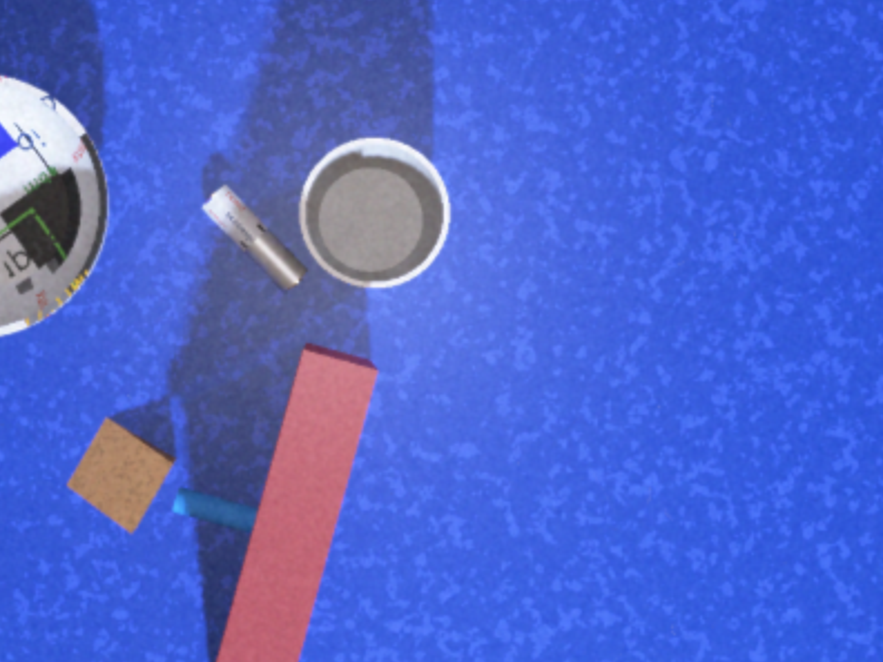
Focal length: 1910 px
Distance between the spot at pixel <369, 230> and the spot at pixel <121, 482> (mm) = 189
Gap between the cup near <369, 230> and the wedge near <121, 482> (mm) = 131
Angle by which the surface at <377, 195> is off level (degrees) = 0
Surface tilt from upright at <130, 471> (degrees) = 56
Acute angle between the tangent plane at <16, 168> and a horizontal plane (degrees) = 0
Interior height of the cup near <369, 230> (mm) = 83
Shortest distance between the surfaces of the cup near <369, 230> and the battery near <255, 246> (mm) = 11
